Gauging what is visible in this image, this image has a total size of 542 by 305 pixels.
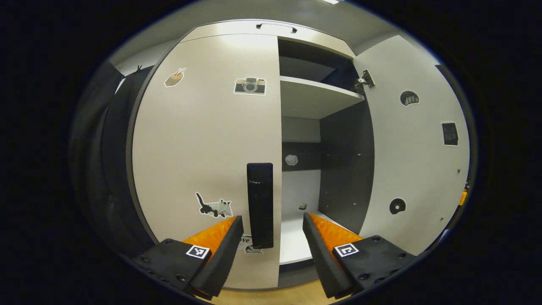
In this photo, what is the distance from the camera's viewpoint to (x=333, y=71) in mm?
383

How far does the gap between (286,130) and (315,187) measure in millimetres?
281

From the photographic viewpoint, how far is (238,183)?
0.573 ft

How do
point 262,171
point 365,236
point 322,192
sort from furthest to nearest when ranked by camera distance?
point 322,192
point 365,236
point 262,171

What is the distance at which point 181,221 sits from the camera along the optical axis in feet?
0.52

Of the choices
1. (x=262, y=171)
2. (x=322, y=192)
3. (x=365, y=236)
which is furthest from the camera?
(x=322, y=192)

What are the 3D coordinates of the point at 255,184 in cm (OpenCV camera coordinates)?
(-1.6, 3.8, 14.2)

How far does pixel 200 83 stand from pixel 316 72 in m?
0.45

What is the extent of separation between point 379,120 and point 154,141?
437 millimetres

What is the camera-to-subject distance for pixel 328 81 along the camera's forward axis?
0.42m

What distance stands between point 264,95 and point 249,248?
284 millimetres

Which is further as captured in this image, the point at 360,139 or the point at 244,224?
the point at 360,139

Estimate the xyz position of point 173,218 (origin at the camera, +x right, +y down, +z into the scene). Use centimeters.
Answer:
(-15.9, 12.0, 15.6)

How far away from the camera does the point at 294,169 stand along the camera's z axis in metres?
0.50

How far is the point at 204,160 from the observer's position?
0.547 feet

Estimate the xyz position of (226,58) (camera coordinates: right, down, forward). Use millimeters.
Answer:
(-77, -189, 171)

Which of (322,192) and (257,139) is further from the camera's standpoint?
(322,192)

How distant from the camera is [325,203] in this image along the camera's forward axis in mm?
471

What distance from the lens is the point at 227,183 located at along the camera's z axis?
0.565 ft

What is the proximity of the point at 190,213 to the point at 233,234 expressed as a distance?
10.3cm

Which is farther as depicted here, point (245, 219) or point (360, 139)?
point (360, 139)

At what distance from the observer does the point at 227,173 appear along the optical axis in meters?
0.17

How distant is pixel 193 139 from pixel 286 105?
307 mm
